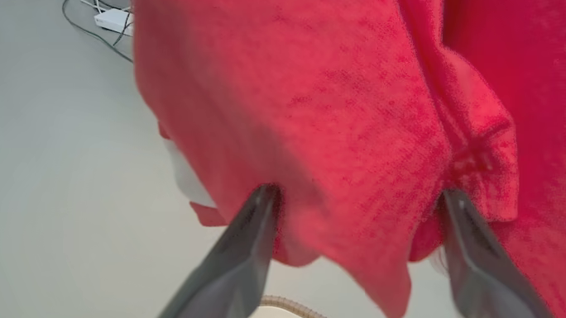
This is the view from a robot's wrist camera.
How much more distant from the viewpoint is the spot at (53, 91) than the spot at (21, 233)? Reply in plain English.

The extra depth of the spot at (53, 91) over the spot at (21, 233) is 0.390 m.

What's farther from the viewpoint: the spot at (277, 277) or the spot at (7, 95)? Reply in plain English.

When the spot at (277, 277) and the spot at (7, 95) are compared by camera distance, the farther is the spot at (7, 95).

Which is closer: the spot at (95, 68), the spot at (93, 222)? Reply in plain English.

Weighing the spot at (95, 68) against the spot at (93, 222) for camera distance, the nearer is the spot at (93, 222).

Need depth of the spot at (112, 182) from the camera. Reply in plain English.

As far as I can tell, the spot at (112, 182) is 0.889 m from the camera.

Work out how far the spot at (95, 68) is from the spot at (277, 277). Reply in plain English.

The spot at (277, 277) lies at a distance from the spot at (95, 68) of about 0.930 m.

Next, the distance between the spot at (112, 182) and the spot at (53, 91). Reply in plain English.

The distance of the spot at (112, 182) from the spot at (53, 91) is about 0.459 m.

